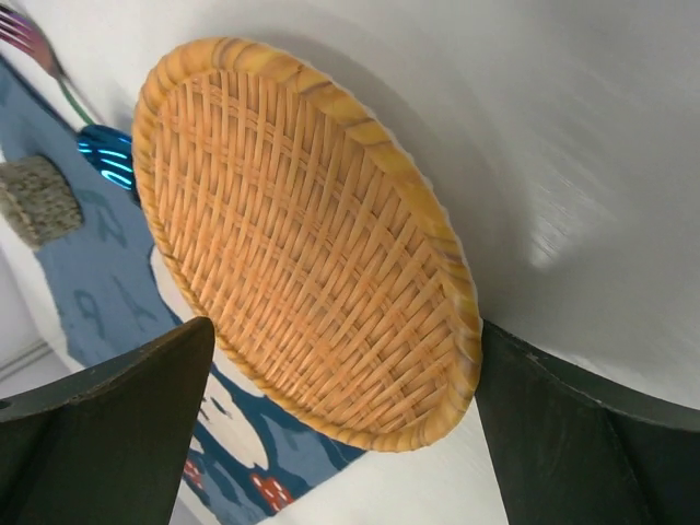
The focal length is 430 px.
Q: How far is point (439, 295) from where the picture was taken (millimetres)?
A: about 131 mm
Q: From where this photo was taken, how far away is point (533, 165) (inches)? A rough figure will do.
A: about 4 in
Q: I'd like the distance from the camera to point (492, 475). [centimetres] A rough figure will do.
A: about 18 cm
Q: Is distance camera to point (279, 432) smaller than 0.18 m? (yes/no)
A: no
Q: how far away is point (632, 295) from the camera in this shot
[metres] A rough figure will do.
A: about 0.11 m
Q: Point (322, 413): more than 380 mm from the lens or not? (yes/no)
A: no
